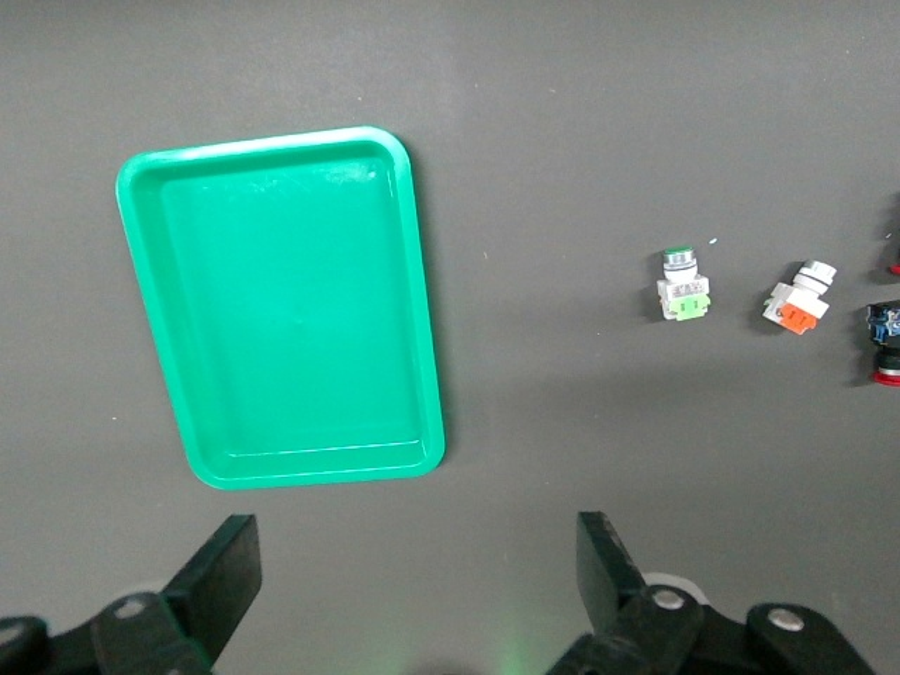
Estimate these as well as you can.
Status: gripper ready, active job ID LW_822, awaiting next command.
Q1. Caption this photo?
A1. Robot gripper above a tray and small switch-like parts

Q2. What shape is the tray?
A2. Rectangular with rounded corners

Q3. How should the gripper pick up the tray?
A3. Grip it by the rim

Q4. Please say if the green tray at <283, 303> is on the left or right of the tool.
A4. Left, no doubt.

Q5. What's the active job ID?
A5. LW_822

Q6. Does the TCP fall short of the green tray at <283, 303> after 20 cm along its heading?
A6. Yes.

